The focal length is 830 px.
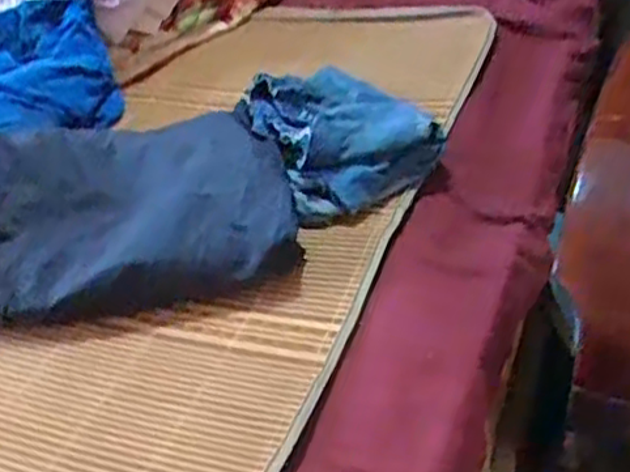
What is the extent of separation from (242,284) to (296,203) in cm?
10.0

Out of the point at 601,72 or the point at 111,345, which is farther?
the point at 601,72

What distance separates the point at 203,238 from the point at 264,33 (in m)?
0.51

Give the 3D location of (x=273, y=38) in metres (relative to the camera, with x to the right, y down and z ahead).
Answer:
(-0.055, -0.264, 1.110)

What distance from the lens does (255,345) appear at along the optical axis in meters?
0.63

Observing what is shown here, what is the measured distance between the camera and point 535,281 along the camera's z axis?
0.71 m

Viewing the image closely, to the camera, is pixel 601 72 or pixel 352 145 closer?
pixel 352 145

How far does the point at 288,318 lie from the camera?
0.65 metres

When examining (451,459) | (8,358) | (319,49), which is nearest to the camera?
(451,459)

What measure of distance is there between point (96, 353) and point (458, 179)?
0.36m

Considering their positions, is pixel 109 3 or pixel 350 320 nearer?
pixel 350 320

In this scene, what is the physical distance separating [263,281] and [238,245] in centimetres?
4.1

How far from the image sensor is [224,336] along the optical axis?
0.64 meters

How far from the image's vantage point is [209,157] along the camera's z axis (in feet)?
2.52

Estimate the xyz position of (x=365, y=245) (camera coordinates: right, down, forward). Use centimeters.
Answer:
(4.2, 0.8, 69.9)

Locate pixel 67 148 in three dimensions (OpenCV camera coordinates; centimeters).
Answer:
(-23.5, -8.3, 78.1)

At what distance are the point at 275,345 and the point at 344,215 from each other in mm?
149

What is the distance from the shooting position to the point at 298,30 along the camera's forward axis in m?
1.09

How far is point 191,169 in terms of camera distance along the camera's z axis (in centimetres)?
75.6

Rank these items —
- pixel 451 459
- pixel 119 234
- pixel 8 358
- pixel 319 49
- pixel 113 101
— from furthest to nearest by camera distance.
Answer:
pixel 319 49, pixel 113 101, pixel 119 234, pixel 8 358, pixel 451 459

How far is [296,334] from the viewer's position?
25.04 inches

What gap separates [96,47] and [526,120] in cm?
50.9

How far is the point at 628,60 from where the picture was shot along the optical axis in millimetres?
788
